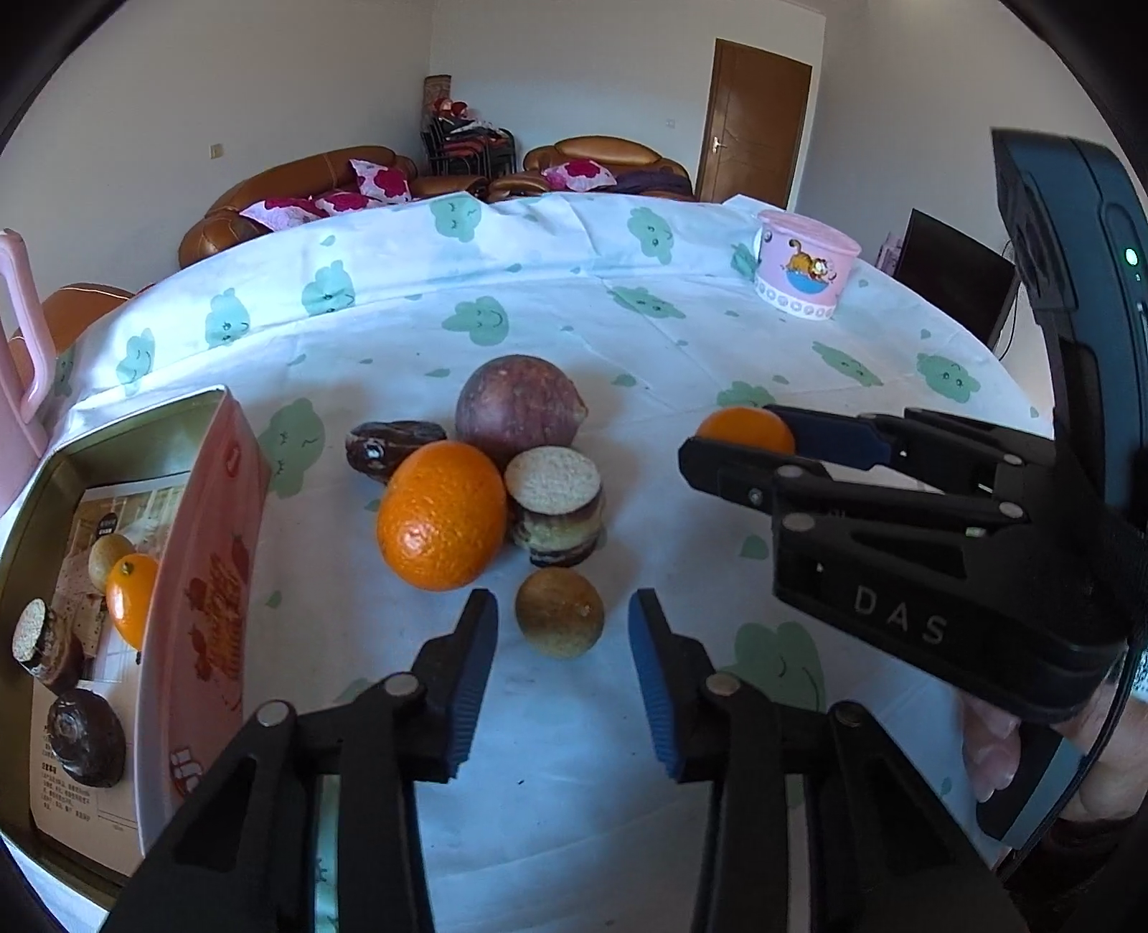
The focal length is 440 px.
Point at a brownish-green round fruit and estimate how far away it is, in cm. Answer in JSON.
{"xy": [560, 610], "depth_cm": 10.9}
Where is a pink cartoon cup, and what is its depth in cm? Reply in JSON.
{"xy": [807, 257], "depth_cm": 29.4}
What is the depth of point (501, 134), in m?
2.841
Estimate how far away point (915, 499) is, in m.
0.074
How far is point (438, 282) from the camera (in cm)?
30.6
